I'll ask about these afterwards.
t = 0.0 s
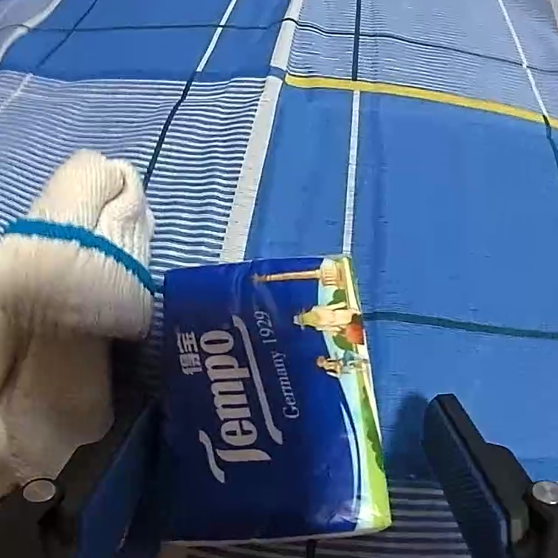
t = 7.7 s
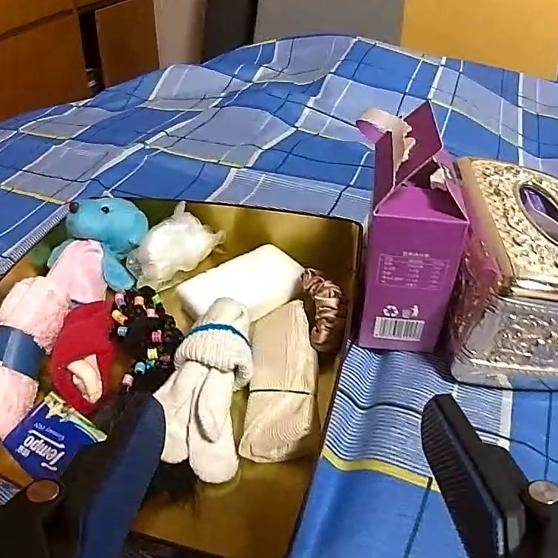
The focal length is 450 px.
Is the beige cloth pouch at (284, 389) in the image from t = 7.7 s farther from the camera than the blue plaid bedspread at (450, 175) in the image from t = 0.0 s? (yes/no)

yes

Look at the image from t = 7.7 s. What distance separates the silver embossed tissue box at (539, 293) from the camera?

9.5 inches

